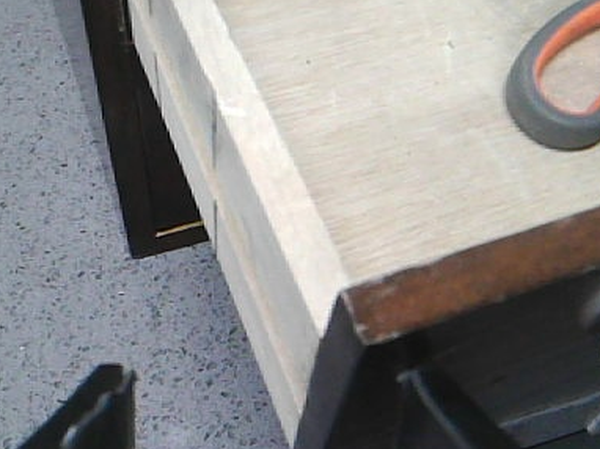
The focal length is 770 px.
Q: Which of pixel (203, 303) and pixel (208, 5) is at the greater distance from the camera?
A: Pixel (203, 303)
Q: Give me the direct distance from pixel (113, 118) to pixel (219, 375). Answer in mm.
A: 111mm
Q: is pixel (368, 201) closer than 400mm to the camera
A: Yes
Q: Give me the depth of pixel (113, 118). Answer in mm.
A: 264mm
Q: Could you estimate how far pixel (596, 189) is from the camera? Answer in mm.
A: 215mm
